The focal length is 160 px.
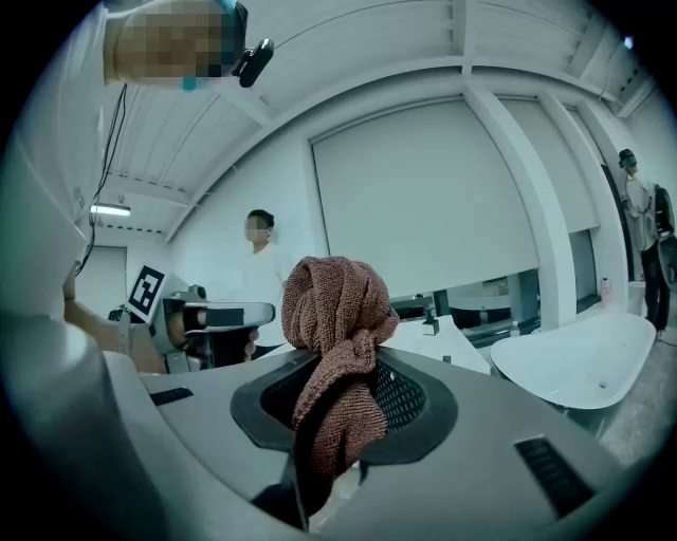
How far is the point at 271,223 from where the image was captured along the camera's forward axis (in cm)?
109.4

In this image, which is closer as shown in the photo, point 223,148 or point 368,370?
point 368,370

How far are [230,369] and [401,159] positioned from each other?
143.6 centimetres

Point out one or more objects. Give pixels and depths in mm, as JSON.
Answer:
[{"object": "cloth", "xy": [335, 317], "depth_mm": 85}]

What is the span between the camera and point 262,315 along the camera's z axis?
0.575 feet

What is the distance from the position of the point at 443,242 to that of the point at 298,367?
112.8 cm

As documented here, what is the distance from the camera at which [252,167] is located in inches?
57.96

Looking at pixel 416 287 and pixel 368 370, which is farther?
pixel 416 287

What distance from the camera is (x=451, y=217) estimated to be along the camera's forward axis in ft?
3.062

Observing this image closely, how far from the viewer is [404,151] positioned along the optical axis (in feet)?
3.470

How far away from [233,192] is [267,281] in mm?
1394

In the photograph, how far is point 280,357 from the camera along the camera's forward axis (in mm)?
80

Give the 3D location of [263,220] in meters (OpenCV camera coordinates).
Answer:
(-0.578, -0.338, 1.048)

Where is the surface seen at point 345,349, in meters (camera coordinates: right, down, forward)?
(0.000, 0.043, 0.079)

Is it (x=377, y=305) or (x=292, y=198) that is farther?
(x=292, y=198)

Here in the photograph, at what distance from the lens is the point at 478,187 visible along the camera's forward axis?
2.808 ft

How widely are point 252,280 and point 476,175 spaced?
5.857ft

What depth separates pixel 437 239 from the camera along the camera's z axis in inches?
38.04
